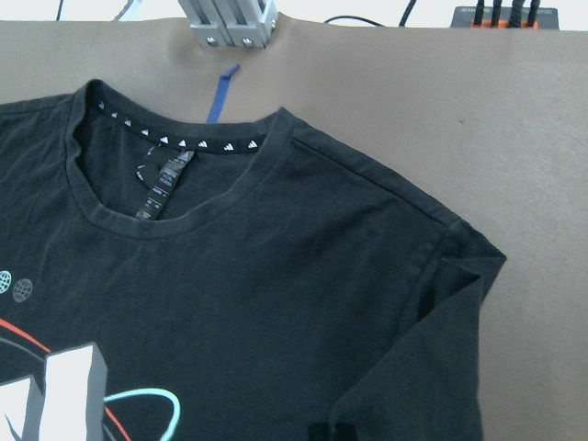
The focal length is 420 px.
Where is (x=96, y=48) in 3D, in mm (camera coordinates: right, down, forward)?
(-190, -163, 404)

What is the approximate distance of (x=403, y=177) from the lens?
28.0 cm

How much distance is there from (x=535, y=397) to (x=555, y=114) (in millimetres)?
174

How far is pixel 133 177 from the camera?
0.333 metres

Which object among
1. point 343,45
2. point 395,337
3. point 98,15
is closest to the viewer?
point 395,337

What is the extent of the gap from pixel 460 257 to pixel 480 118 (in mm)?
101

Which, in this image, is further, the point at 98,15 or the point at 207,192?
the point at 98,15

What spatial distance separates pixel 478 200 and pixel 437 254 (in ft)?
0.150

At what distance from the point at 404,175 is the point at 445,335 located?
112mm

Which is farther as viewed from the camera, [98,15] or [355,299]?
[98,15]

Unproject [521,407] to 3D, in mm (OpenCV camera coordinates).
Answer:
(118, 99, 221)

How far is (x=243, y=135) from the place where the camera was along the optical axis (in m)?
0.321

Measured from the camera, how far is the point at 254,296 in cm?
27.0

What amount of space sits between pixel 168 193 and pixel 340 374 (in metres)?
0.180

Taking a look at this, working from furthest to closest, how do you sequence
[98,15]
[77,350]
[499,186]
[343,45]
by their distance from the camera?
[98,15], [343,45], [77,350], [499,186]

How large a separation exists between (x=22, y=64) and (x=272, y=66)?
0.880ft

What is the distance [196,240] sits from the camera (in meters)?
0.299

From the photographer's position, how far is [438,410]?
0.204 m

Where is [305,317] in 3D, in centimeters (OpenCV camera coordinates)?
(0.6, 6.0, 25.9)

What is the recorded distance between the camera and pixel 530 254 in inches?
9.74

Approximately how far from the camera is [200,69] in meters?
0.359

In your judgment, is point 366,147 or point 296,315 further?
point 366,147

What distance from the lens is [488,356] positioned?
0.767ft
